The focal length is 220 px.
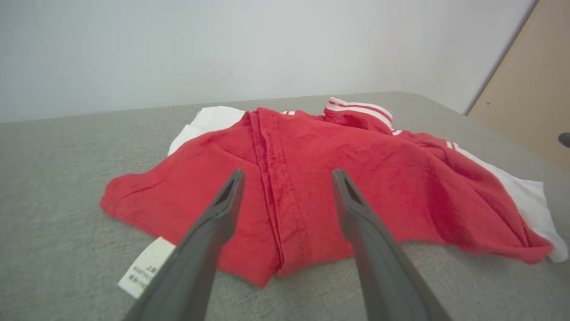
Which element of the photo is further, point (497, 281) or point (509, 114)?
point (509, 114)

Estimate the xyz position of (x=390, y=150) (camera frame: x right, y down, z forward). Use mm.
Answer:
(89, -17, 184)

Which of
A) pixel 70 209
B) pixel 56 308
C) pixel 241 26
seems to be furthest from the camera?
pixel 241 26

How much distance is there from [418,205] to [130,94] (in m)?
0.51

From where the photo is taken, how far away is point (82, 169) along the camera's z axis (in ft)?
0.60

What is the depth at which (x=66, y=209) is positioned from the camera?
151mm

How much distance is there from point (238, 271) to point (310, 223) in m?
0.06

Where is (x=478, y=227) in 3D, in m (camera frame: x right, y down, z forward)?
(0.143, 0.042, 0.156)

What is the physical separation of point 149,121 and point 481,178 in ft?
1.18

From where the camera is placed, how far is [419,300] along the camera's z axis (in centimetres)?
5.3

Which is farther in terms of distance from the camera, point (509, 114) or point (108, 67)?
point (509, 114)

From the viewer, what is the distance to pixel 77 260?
12.7 centimetres

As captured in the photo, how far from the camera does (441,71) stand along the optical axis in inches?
31.39

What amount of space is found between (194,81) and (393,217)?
1.499ft

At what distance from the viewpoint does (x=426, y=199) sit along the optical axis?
18.0 centimetres

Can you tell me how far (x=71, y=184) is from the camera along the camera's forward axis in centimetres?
16.9

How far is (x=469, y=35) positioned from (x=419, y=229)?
960 mm

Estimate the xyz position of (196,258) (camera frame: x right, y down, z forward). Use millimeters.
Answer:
(-28, 27, 66)

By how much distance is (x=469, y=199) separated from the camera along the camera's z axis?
165 millimetres

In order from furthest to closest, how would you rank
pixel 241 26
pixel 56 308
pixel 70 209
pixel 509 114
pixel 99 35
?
pixel 509 114, pixel 241 26, pixel 99 35, pixel 70 209, pixel 56 308

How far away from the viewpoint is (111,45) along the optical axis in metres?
0.36

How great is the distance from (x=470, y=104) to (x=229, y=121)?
129.7 cm

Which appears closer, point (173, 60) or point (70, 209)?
point (70, 209)
